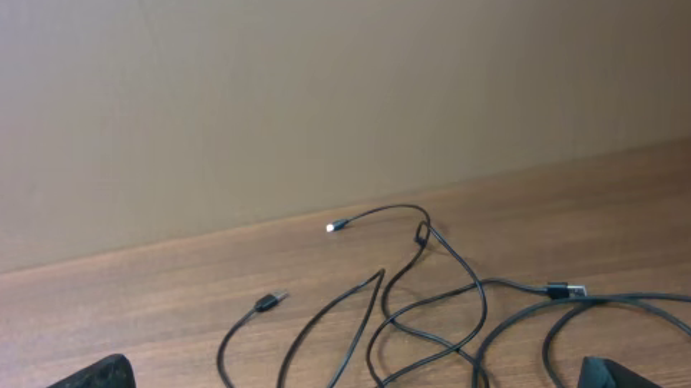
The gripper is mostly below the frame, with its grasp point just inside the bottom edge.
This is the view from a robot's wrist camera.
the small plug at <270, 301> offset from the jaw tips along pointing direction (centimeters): 31
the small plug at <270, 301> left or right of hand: left
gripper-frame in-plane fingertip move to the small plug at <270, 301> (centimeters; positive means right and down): (-9, 20)
